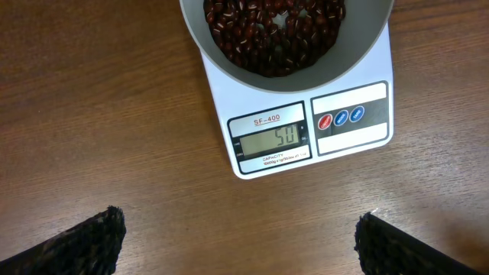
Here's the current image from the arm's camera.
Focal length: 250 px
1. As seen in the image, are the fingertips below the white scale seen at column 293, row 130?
yes
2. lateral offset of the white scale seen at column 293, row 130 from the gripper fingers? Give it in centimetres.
4.3 centimeters right
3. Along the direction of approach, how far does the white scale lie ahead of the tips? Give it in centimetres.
approx. 13.0 centimeters
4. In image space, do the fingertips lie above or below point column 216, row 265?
above
